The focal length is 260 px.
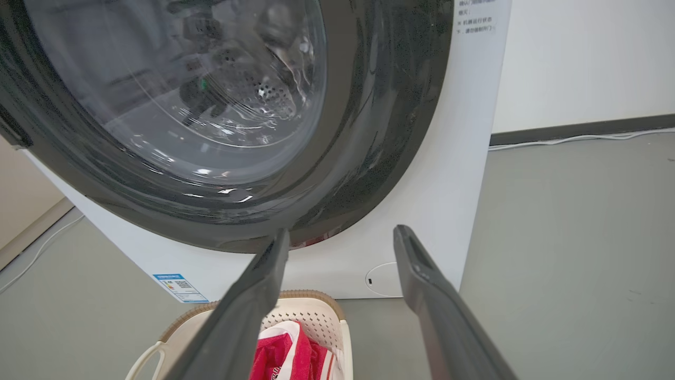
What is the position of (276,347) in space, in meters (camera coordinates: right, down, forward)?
(-0.092, 0.233, 0.385)

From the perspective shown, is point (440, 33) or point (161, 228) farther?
point (161, 228)

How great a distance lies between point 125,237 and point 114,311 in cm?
35.1

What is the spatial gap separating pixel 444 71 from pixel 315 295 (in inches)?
12.74

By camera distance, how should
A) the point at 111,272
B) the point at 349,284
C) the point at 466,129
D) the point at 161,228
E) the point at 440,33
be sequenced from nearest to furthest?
1. the point at 440,33
2. the point at 466,129
3. the point at 161,228
4. the point at 349,284
5. the point at 111,272

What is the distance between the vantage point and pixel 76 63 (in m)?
0.257

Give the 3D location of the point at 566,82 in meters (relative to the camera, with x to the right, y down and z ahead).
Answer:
(0.556, -0.269, 0.600)

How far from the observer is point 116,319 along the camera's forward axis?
23.42 inches

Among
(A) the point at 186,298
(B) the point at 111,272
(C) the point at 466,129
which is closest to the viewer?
(C) the point at 466,129

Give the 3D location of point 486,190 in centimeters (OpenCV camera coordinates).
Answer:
(36.7, -0.4, 63.0)

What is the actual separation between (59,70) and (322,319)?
17.42 inches

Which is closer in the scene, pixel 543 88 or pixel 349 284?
pixel 349 284

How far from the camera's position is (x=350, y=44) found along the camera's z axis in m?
0.188

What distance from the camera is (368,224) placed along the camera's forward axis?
1.134 feet

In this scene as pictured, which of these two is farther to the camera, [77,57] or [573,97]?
[573,97]

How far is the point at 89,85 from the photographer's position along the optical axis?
0.271 meters

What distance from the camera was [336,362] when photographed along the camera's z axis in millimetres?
379

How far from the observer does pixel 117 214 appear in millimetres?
339

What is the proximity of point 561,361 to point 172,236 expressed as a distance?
0.586 metres

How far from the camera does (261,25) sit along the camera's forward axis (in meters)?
0.246

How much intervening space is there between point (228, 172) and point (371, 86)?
0.682 feet

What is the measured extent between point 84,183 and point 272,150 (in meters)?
0.246

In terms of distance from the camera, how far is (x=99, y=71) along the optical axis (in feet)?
0.886
